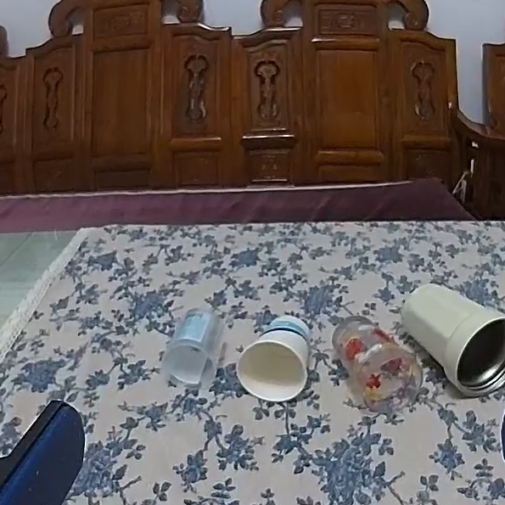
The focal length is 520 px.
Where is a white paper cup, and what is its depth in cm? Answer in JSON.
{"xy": [274, 366], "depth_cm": 51.4}
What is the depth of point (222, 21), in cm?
152.8
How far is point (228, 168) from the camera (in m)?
1.58
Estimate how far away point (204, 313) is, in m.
0.58
